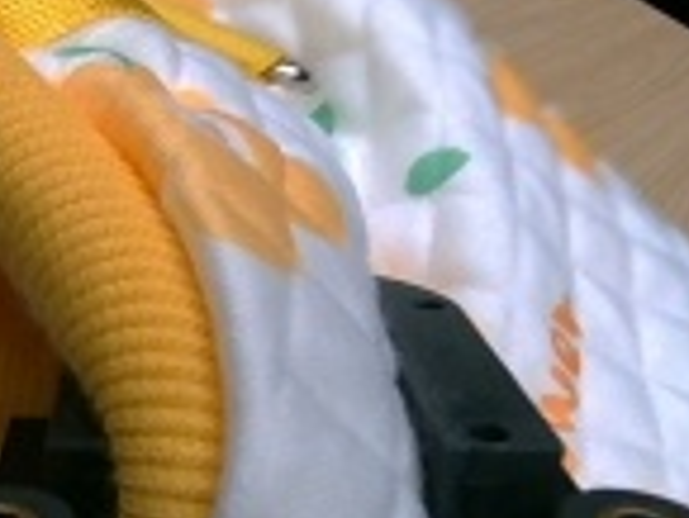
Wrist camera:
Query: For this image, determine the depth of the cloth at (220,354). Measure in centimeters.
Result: 7.5 centimetres.
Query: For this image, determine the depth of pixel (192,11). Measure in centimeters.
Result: 15.6 centimetres.
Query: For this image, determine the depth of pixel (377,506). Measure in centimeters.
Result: 7.4 centimetres.
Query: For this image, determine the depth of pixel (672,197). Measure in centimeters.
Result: 49.0 centimetres.
